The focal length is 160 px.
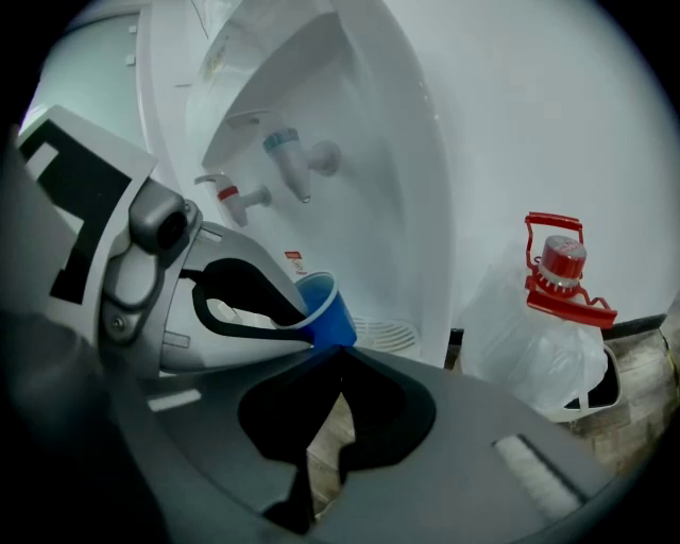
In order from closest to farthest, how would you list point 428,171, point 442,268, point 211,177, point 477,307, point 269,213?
point 428,171
point 442,268
point 211,177
point 269,213
point 477,307

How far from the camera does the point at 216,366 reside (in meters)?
0.07

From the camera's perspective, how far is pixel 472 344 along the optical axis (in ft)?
0.79

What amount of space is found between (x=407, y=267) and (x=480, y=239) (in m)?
0.26

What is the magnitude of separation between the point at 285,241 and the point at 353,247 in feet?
0.35

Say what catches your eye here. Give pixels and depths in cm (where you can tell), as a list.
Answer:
- white water dispenser [351, 118]
- red tap [231, 197]: 14.8 cm
- blue tap [288, 152]: 8.6 cm

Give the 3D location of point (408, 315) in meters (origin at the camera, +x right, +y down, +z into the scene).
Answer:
(0.080, 0.056, 0.182)

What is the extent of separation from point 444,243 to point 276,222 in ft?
0.63

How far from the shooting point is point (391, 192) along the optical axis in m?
0.11

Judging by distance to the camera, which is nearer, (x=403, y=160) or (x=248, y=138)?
(x=403, y=160)

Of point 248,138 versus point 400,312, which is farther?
point 400,312

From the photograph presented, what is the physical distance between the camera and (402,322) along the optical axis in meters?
0.19

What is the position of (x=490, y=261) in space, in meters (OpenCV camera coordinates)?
(0.318, -0.016, 0.273)

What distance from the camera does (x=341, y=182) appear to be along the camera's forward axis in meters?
0.13

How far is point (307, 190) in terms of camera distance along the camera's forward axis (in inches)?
4.13

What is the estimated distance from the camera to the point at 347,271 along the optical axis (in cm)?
19.1

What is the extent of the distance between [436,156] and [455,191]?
0.25 m

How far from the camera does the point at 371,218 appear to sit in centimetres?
13.6
